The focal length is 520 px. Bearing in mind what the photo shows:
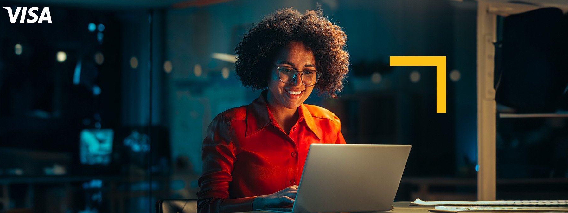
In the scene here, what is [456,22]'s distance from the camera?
10.7ft

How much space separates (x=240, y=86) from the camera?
306cm

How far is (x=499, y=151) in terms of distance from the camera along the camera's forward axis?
3.30 metres

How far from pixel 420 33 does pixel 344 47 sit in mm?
536

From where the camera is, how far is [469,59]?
327cm

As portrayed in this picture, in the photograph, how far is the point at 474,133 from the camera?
3265mm

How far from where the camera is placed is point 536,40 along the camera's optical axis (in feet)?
10.6

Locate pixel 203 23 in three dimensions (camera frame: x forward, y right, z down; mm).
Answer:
(3252, -503, -516)

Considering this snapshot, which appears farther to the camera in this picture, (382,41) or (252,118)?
(382,41)

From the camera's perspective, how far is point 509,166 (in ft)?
10.9

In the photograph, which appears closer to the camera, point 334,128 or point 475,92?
point 334,128

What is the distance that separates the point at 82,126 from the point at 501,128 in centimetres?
267

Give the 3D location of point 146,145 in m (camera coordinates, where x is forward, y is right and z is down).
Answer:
(3.31, -0.87, 0.25)

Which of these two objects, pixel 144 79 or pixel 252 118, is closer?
pixel 252 118

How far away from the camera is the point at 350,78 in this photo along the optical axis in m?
3.13

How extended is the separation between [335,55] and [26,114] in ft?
6.53

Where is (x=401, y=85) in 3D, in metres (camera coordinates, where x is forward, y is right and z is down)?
(3.24, 0.73, -0.13)

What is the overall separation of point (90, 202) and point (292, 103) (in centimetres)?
163

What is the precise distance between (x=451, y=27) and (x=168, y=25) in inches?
70.2

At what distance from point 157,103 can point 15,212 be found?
3.62ft

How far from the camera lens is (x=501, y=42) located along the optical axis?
3.28 metres
